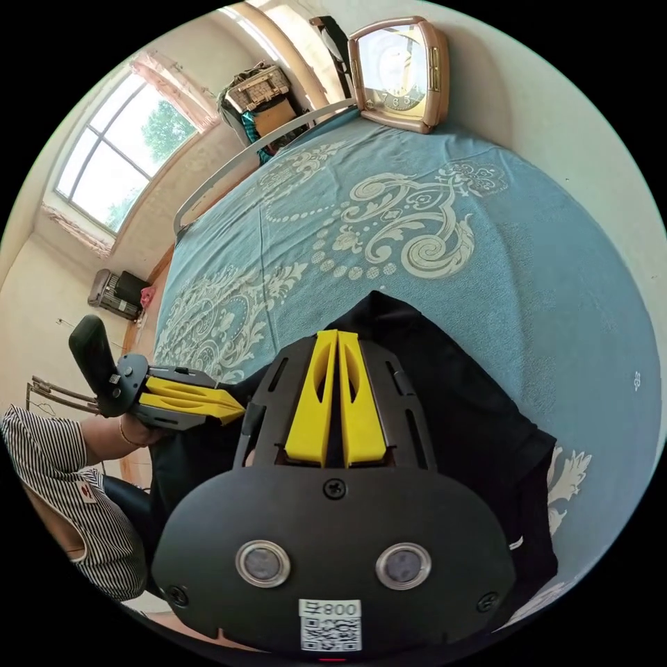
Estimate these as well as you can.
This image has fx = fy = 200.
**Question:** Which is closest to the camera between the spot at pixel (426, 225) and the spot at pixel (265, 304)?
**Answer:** It's the spot at pixel (426, 225).

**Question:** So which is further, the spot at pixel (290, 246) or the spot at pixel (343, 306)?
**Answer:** That would be the spot at pixel (290, 246).

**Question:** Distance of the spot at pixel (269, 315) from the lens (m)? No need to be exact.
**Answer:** About 0.31 m.

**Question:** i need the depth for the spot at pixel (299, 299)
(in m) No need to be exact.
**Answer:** The camera is 0.29 m from the spot at pixel (299, 299).

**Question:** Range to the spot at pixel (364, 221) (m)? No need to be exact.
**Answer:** I'd say 0.29 m.

